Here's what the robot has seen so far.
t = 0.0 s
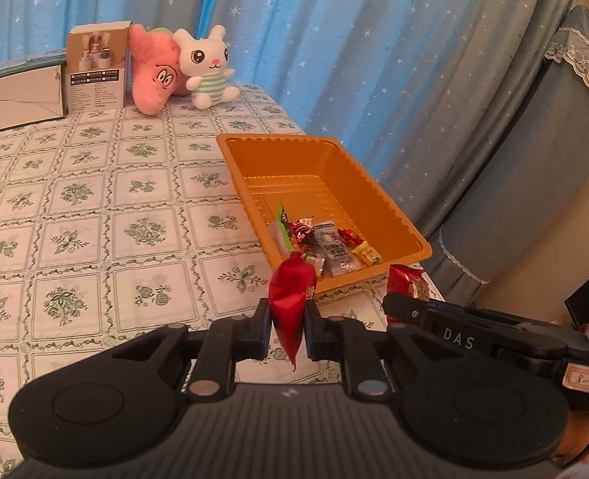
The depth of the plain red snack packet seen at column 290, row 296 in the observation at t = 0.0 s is 135 mm.
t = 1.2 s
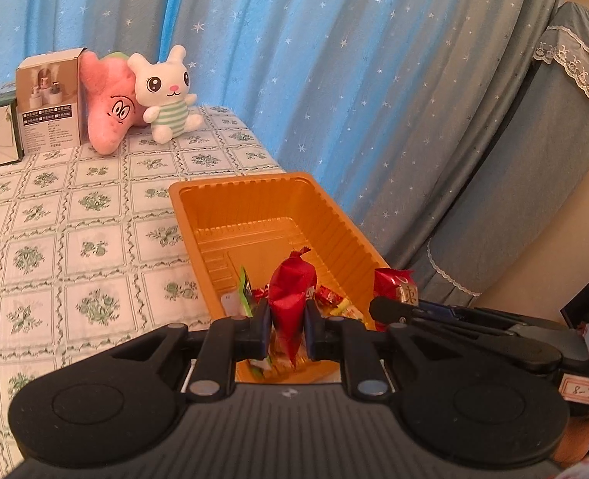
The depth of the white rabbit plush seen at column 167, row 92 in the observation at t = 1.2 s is 451 mm.
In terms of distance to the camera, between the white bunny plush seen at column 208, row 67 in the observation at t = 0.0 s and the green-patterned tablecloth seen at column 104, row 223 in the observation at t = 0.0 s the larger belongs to the white bunny plush.
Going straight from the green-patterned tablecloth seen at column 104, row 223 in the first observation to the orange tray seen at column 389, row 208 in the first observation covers 386 mm.
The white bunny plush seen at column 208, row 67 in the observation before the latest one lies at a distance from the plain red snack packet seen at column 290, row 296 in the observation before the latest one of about 564 mm.
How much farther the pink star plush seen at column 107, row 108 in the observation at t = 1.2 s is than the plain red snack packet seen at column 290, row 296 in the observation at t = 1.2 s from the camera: 283 mm.
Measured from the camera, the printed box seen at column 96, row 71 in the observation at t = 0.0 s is 406 mm away.
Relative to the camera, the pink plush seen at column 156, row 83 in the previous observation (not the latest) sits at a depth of 484 mm.
